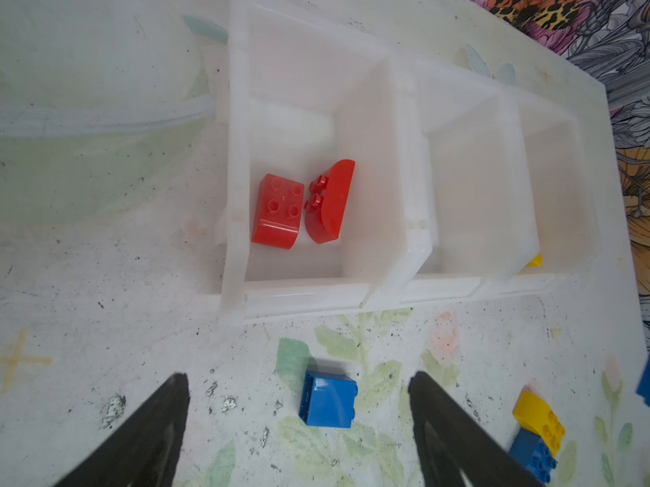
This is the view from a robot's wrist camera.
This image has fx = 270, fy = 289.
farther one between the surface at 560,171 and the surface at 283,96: surface at 560,171
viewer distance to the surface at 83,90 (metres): 0.166
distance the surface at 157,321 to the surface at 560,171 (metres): 0.411
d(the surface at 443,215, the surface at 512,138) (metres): 0.084
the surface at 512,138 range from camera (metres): 0.248
